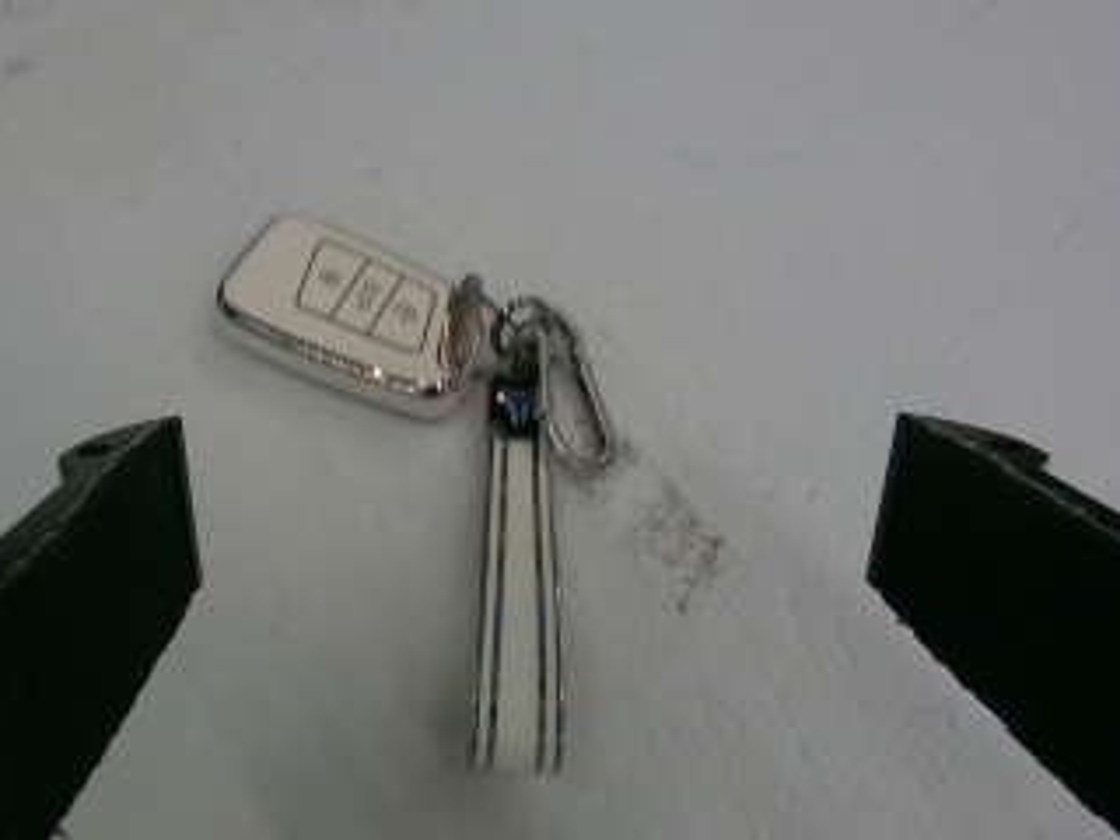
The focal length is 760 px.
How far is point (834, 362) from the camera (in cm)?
20.1
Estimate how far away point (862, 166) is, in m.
0.23
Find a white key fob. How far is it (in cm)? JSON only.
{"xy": [341, 309], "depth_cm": 18.5}
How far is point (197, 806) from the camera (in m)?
0.15
